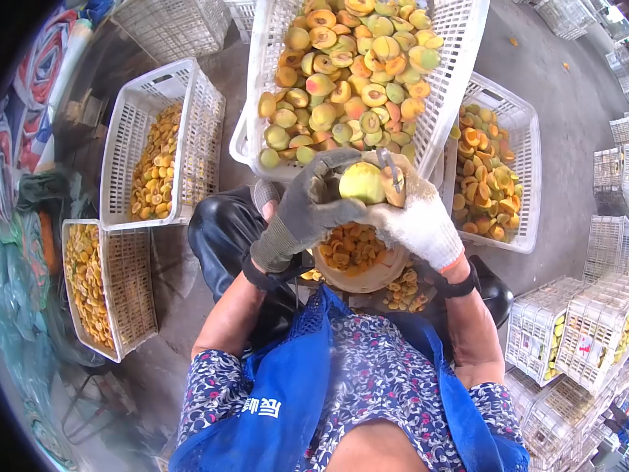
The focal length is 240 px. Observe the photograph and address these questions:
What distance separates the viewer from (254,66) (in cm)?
32.3

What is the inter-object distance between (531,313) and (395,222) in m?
0.910

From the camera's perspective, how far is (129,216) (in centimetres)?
69.6

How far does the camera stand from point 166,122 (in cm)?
77.0

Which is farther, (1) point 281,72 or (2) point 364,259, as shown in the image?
(2) point 364,259

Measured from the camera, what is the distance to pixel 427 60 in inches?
13.41

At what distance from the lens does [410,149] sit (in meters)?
0.499

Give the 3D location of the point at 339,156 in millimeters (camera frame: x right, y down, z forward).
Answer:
(26, -87, 255)

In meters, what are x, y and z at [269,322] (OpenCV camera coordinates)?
(-0.081, 0.151, 0.404)

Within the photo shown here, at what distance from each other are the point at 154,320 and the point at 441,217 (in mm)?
1098

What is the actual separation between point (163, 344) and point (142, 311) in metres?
0.223

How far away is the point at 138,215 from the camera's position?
711 millimetres

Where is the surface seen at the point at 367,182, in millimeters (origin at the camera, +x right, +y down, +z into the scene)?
(55, -57, 248)

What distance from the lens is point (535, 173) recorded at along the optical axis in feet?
1.619

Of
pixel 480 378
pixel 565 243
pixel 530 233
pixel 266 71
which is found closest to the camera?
pixel 480 378

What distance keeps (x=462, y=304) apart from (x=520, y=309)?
822 millimetres

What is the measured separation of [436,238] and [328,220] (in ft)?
0.391

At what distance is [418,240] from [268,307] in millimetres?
270

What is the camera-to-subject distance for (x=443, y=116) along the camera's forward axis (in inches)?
13.81

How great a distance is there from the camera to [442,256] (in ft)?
0.800

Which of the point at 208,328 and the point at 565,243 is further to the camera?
the point at 565,243

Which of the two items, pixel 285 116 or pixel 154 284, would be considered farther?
pixel 154 284

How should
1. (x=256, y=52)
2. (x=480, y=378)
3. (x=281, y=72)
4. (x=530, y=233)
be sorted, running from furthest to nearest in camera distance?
1. (x=530, y=233)
2. (x=281, y=72)
3. (x=256, y=52)
4. (x=480, y=378)
